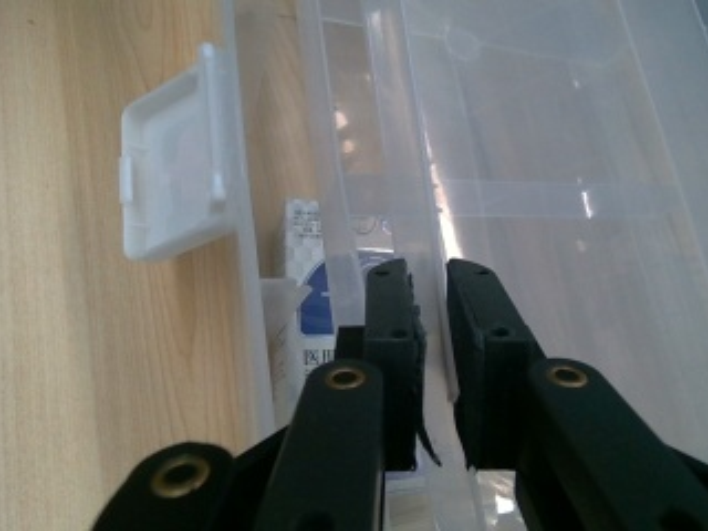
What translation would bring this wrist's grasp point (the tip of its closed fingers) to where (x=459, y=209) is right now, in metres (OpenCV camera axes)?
(0.027, -0.030, 0.087)

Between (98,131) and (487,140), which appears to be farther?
(98,131)

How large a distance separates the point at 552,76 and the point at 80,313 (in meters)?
0.252

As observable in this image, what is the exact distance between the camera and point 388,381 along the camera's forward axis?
0.078 m

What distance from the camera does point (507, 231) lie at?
0.203 metres

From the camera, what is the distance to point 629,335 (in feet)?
0.680

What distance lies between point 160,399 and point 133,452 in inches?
0.93

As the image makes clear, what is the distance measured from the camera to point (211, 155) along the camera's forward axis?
0.531 feet

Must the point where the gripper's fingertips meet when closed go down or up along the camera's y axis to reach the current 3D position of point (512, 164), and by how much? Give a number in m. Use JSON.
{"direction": "up", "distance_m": 0.052}

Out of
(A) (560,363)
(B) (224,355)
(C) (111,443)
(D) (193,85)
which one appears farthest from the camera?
(B) (224,355)

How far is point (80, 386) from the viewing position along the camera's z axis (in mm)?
216

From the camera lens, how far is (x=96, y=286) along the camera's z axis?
0.231 metres

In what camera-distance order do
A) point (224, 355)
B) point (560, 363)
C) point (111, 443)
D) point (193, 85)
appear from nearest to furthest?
point (560, 363)
point (193, 85)
point (111, 443)
point (224, 355)

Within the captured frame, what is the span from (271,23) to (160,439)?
25.5cm

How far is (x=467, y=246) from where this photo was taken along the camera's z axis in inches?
7.69

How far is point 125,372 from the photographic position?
223mm

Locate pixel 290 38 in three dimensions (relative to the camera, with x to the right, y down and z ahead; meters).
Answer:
(-0.040, -0.148, 0.316)

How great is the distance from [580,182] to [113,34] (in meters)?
0.264

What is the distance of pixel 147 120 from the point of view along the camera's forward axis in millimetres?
205

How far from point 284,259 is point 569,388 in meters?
0.173

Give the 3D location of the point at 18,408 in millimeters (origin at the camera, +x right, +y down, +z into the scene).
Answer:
(-137, 59, 207)

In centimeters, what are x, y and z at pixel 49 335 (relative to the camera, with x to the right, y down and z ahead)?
(-13.2, 3.0, 21.9)

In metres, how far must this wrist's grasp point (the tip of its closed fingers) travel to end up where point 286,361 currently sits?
0.114

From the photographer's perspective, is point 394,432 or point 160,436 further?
point 160,436

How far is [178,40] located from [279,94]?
0.065 meters

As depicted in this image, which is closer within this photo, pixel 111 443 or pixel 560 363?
pixel 560 363

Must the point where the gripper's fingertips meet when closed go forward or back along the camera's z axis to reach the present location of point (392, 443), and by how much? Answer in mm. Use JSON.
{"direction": "back", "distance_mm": 32}
